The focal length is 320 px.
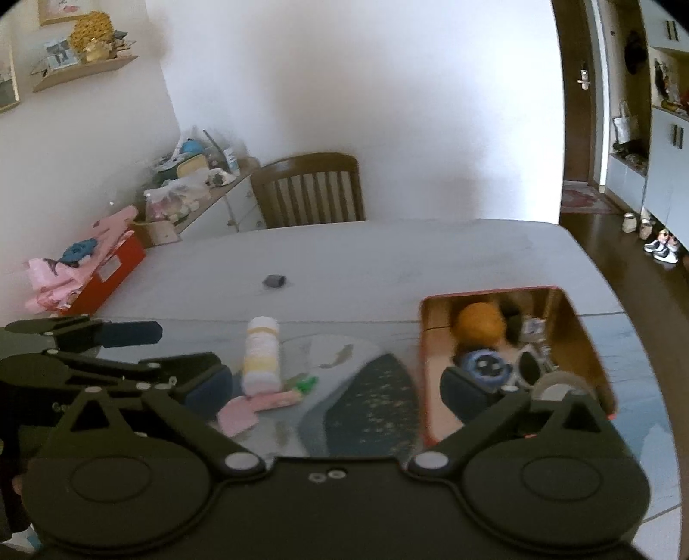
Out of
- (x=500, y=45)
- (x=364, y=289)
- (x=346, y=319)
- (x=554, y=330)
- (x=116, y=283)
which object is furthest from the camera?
(x=500, y=45)

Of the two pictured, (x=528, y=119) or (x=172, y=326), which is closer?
(x=172, y=326)

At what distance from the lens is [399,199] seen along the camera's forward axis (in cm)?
126.7

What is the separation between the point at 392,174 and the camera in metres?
1.20

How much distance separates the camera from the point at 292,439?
0.31 metres

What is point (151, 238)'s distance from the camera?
2.763ft

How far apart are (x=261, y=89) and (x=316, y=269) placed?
0.96 m

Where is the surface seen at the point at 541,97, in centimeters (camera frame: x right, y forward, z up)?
(76.3, 84.6, 73.9)

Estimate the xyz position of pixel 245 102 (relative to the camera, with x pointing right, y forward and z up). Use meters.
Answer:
(-0.378, 1.110, 0.791)

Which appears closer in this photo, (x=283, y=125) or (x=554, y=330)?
(x=554, y=330)

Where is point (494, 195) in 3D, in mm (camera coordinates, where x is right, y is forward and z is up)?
(642, 1155, 405)

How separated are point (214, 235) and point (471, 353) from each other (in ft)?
3.07

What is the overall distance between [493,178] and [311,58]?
2.788ft

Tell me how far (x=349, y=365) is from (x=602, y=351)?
32.9cm

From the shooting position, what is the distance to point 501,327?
1.031 feet

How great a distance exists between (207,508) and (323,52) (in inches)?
50.90

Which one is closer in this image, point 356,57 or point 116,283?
point 116,283

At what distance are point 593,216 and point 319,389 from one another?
2.58 m

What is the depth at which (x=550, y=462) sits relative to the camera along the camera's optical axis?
0.156 feet

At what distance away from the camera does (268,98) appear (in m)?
1.09

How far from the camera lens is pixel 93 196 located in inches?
30.79

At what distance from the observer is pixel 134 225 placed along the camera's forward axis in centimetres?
82.8

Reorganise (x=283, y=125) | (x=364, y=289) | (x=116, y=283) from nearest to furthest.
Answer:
(x=364, y=289) → (x=116, y=283) → (x=283, y=125)
